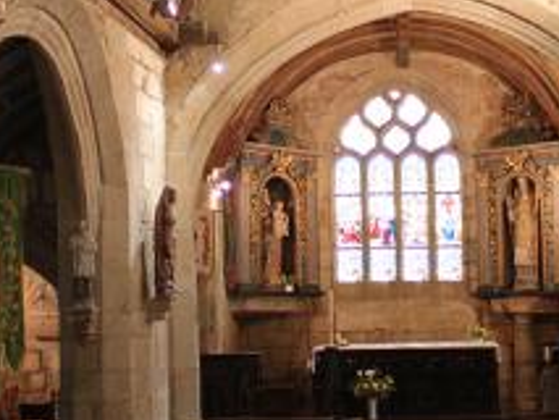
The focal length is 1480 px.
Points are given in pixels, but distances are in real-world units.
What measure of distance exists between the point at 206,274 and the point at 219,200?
1.38 m

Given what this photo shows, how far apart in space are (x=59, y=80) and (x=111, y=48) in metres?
0.85

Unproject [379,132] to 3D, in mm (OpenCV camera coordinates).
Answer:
(1631, -1266, 24141)

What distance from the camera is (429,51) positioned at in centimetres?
2312

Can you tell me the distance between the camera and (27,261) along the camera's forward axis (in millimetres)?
18282

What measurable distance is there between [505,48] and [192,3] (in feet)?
21.8

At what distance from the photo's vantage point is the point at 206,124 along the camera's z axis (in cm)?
1650

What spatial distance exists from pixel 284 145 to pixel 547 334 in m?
5.05

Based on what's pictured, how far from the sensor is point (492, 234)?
23.2 meters

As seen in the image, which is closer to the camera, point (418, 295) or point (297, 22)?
point (297, 22)

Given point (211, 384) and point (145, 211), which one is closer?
point (145, 211)

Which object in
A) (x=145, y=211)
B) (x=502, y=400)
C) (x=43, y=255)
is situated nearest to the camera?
(x=145, y=211)

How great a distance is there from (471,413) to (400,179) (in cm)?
498

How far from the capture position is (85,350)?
45.6 ft

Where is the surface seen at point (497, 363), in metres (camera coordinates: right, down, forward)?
(3.07, 2.16, 20.80)

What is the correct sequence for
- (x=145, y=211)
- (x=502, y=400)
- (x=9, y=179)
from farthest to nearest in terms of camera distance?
(x=502, y=400) > (x=145, y=211) > (x=9, y=179)

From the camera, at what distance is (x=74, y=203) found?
45.5 ft

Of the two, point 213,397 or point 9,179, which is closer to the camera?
point 9,179

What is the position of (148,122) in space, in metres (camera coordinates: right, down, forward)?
(-1.36, -0.92, 15.47)

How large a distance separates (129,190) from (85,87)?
1.21 m

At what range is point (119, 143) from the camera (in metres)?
14.0

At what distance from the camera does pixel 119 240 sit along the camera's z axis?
14.2 metres

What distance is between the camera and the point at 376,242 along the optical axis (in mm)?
24101
